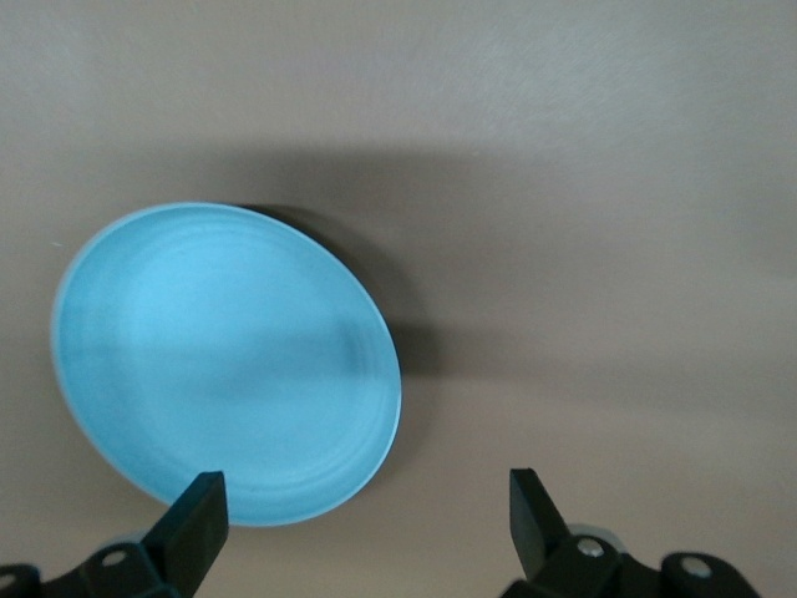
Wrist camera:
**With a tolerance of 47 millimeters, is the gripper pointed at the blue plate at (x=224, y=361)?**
Nope

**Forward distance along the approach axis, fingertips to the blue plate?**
Approximately 125 millimeters

